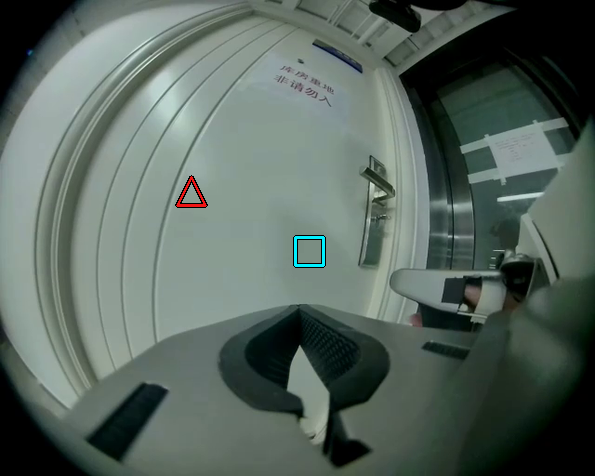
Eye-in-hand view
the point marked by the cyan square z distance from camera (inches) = 11.5
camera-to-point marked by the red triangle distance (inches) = 8.3
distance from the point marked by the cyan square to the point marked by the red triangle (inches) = 10.1
